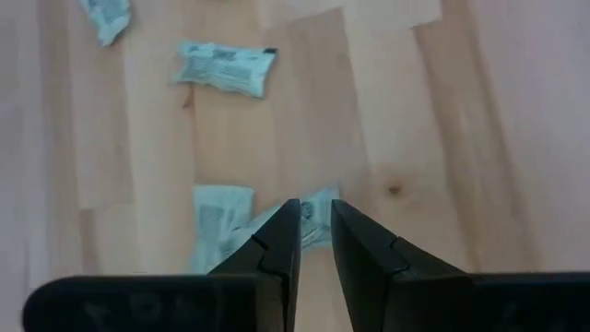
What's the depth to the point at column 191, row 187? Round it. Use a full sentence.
Measured from the camera, the point at column 191, row 187 is 16 cm away.
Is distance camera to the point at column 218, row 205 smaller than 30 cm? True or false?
True
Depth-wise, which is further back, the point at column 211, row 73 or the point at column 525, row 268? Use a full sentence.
Comparing the point at column 211, row 73 with the point at column 525, row 268, the object at greater depth is the point at column 211, row 73.
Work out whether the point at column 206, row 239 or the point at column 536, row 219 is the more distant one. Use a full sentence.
For the point at column 206, row 239 versus the point at column 536, row 219, the deeper object is the point at column 206, row 239.
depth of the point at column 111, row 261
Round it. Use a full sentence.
From the look of it, the point at column 111, row 261 is 17 cm from the camera.
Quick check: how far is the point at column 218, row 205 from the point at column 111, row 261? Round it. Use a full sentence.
distance from the point at column 218, row 205 to the point at column 111, row 261 is roughly 8 cm
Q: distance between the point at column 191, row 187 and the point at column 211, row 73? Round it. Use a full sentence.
The 3D distance between the point at column 191, row 187 and the point at column 211, row 73 comes to 6 cm.
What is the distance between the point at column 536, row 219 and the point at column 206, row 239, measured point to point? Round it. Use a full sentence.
As the crow flies, the point at column 536, row 219 to the point at column 206, row 239 is 15 cm.
